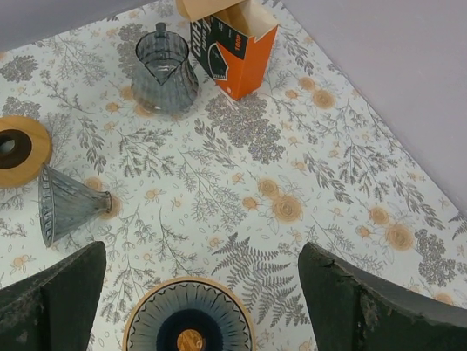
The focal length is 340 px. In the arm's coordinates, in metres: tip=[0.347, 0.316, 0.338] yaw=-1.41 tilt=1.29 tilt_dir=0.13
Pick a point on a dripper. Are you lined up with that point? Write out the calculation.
Dripper: pixel (189, 346)
Where the gripper would land if lowered straight down: (187, 304)
Offset right in the image ≈ 0.003 m
Offset up in the image ≈ -0.033 m
Image right, in the arm's axes = (cos(yaw), sin(yaw)) = (cos(-1.41), sin(-1.41)) = (0.160, -0.987)
Image up, in the arm's axes = (-sin(yaw), cos(yaw)) = (0.987, 0.160)
Move = offset right * image right + offset up * image up = 0.003 * (0.160, -0.987) + (-0.033) * (0.987, 0.160) = (-0.032, -0.008) m
New position = tip + move = (0.347, 0.316) + (-0.032, -0.008) = (0.315, 0.308) m
Length of the move = sqrt((-0.032)^2 + (-0.008)^2) = 0.033 m
Lined up (within 0.02 m)? 0.033 >= 0.02, so no
